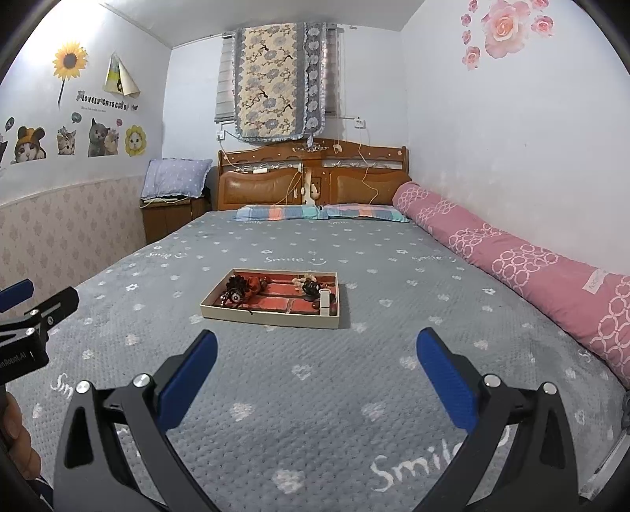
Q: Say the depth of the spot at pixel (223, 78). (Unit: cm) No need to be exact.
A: 181 centimeters.
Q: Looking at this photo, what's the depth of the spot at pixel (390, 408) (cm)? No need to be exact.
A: 31 centimeters.
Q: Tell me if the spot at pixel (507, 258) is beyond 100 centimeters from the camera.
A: No.
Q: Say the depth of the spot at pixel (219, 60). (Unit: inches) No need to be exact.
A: 69 inches.
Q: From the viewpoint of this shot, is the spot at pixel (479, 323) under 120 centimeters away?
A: Yes.
